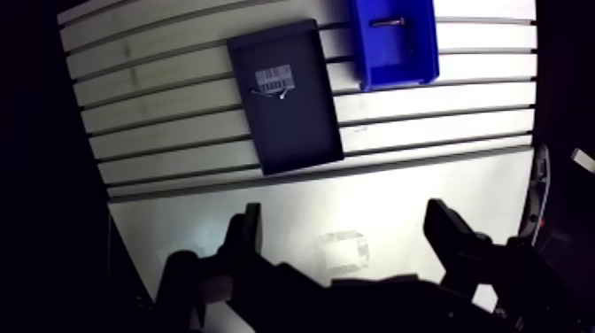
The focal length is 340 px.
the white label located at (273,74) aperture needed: 36 mm.
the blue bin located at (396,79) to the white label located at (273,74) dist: 175 mm.
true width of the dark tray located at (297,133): 129 mm.
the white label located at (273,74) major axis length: 51 mm.
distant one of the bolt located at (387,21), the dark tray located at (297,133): The dark tray.
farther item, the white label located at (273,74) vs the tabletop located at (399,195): The tabletop.
